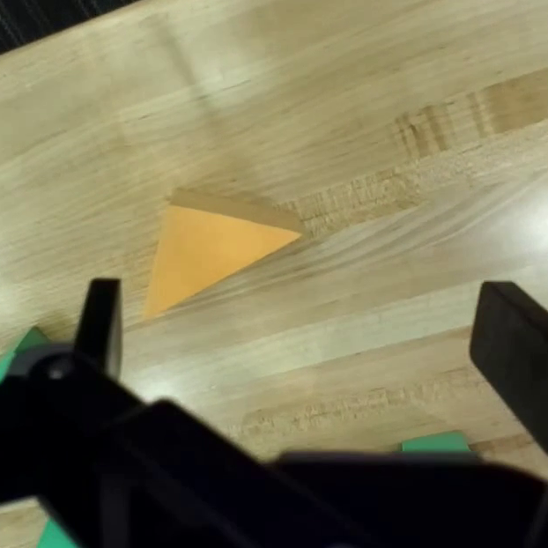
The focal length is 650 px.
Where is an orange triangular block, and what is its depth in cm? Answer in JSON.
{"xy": [216, 245], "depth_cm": 34.5}
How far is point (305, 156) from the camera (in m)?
0.365
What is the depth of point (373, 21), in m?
0.341
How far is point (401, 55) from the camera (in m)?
0.344
